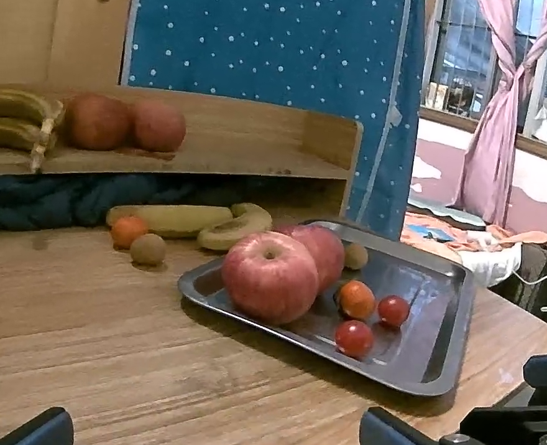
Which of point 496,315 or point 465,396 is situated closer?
point 465,396

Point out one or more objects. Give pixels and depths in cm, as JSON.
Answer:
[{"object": "banana", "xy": [171, 220], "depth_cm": 43.1}, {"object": "shelf", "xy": [243, 145], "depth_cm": 62.4}]

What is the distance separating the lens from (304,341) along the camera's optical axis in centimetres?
27.3

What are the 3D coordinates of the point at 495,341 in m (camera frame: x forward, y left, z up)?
(0.364, -0.196, -0.095)

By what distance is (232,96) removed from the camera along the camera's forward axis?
64.7cm

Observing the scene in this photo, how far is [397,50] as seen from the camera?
715mm

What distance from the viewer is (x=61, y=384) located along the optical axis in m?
0.21

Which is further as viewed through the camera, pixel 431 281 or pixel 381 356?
pixel 431 281

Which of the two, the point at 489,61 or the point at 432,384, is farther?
the point at 489,61

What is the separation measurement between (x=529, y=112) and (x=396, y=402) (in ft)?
8.87

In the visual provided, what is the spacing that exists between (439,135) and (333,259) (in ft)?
9.12

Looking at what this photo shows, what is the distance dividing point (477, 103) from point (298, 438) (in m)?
3.03

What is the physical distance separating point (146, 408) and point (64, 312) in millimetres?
105

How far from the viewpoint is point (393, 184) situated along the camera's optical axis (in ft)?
2.57

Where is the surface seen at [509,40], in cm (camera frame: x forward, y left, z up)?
(240.5, -143.0, 113.6)

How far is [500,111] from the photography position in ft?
8.16

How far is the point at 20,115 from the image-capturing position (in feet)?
1.36

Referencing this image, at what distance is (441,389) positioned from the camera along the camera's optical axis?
253 mm
